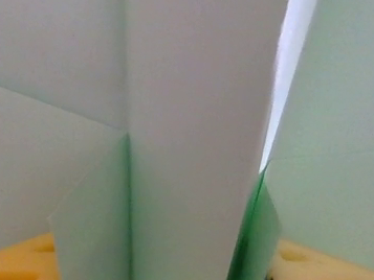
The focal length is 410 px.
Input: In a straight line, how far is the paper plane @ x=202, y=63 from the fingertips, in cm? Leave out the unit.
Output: 4.6
